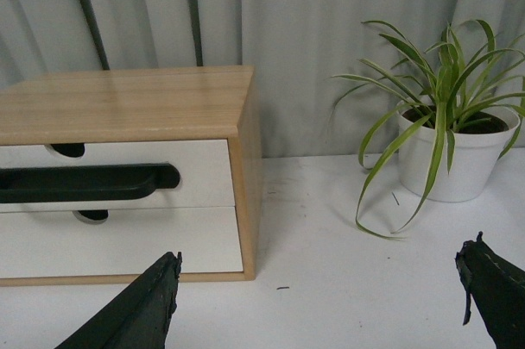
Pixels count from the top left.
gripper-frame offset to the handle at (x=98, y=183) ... 18.2 cm to the left, 10.2 cm down, 20.8 cm forward
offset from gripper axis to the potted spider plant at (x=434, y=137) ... 21.4 cm to the right, 12.4 cm down
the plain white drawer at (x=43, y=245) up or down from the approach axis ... down
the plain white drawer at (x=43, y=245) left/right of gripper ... left
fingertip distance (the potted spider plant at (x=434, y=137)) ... 44.6 cm
